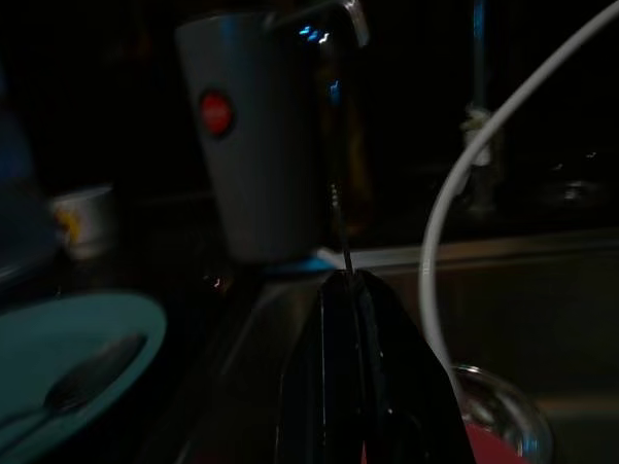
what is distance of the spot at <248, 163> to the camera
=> I'd say 41.3cm.
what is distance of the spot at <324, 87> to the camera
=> I'd say 44.4cm.
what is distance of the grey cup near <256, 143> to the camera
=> I'd say 40.9cm.
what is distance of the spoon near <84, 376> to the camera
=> I'd say 27.0cm.
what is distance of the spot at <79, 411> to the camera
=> I'd say 24.0cm.
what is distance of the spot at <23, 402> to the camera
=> I'd say 26.1cm.
